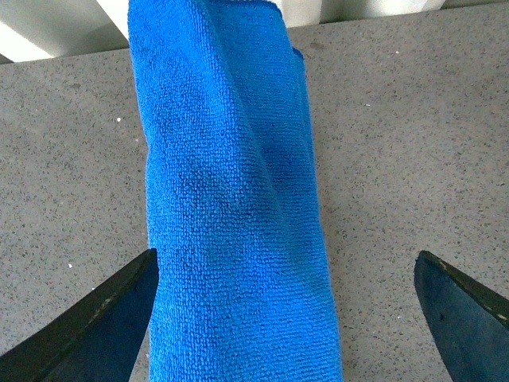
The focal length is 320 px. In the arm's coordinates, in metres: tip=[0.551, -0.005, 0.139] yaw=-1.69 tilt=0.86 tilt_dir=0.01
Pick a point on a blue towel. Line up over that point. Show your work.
Blue towel: at (244, 312)
Where the gripper would land: (286, 277)
Offset right in the image ~ -0.021 m
Offset up in the image ~ -0.017 m
Image right, in the arm's axes = (cos(yaw), sin(yaw)) = (cos(-1.69), sin(-1.69)) = (-0.119, -0.993)
Image up, in the arm's axes = (-sin(yaw), cos(yaw)) = (0.993, -0.119)
Move = offset right * image right + offset up * image up = -0.021 * (-0.119, -0.993) + (-0.017) * (0.993, -0.119) = (-0.014, 0.023) m
Goal = tip + move = (0.551, -0.005) + (-0.014, 0.023) = (0.537, 0.018) m
Length of the move = sqrt((-0.014)**2 + 0.023**2) = 0.027 m
Lined up before the move (within 0.02 m)? 0.027 >= 0.02, so no
